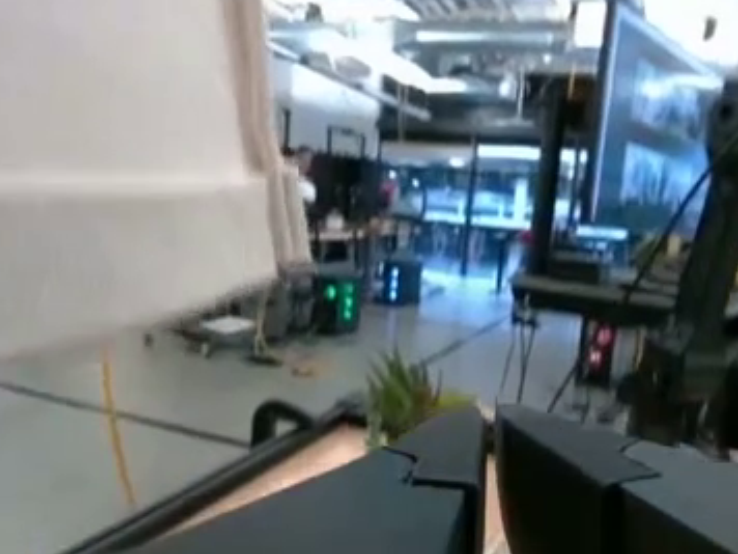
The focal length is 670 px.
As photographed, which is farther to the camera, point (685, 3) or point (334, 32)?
point (334, 32)

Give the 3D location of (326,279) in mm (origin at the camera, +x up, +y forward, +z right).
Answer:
(-19, 4592, -276)

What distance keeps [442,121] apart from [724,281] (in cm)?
453.6

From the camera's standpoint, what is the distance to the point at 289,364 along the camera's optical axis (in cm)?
410.8

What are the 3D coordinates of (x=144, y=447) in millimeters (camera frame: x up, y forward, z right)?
(-693, 2764, -907)

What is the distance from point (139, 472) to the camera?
2548 mm

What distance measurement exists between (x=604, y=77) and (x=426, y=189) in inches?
141.74

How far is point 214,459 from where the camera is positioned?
269.1 cm

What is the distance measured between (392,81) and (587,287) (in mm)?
4120

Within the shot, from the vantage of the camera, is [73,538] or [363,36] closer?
[73,538]

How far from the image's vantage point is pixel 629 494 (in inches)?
2.34

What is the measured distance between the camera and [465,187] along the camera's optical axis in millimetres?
4681

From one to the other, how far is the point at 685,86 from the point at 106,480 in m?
2.208

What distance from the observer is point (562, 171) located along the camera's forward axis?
1.370 m

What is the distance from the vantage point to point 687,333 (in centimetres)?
66.0

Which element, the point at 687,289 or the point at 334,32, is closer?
the point at 687,289

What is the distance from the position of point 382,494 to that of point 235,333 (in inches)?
167.22

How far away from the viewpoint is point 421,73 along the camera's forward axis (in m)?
5.051

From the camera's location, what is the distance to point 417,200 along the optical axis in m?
4.794

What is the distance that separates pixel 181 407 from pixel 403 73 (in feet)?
10.000

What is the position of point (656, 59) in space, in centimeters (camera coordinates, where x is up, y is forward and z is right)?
(42.1, 127.8, 55.7)

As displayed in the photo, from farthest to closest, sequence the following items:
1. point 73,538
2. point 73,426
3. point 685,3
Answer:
point 685,3 > point 73,426 > point 73,538

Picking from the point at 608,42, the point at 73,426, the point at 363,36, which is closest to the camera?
the point at 608,42
